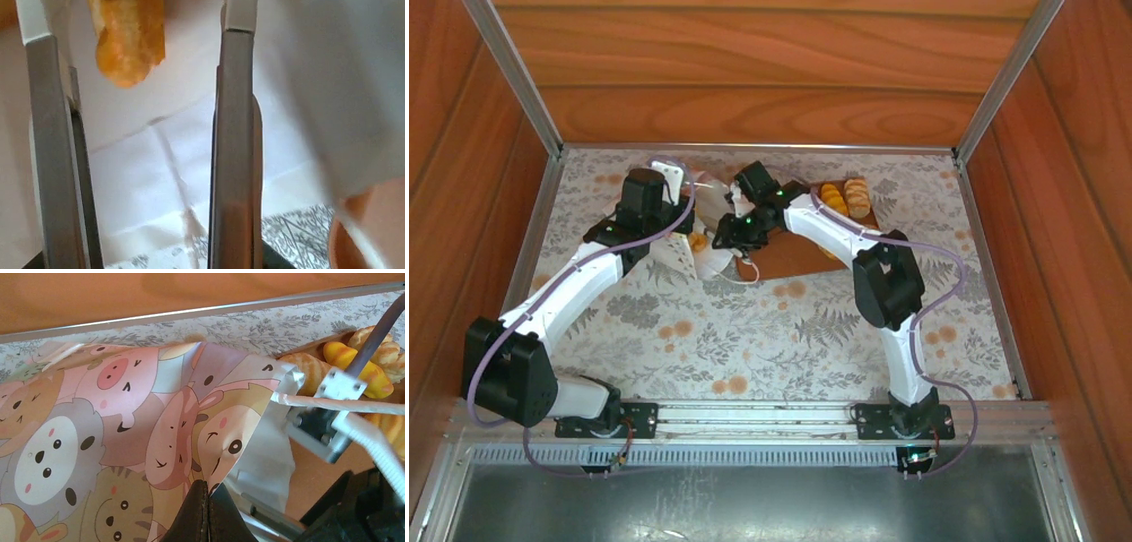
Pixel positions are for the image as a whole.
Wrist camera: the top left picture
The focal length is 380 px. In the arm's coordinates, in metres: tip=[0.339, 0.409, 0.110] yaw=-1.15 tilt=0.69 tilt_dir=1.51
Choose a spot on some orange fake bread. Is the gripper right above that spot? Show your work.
Orange fake bread: at (124, 2)
Going straight down, the gripper lands at: (154, 258)
Gap right in the image ≈ -0.034 m
Gap up in the image ≈ 0.069 m
Image right, in the arm's axes = (cos(yaw), sin(yaw)) = (cos(-1.15), sin(-1.15)) = (0.408, -0.913)
Image up, in the arm's axes = (-sin(yaw), cos(yaw)) = (0.913, 0.408)
Move = gap right × image right + gap up × image up = -0.034 × (0.408, -0.913) + 0.069 × (0.913, 0.408) = (0.049, 0.059) m
Target = tip + move = (0.339, 0.409) + (0.049, 0.059) = (0.388, 0.468) m
Length of the move = √(0.049² + 0.059²) = 0.077 m
Lined up (within 0.02 m)? 0.077 ≥ 0.02, so no
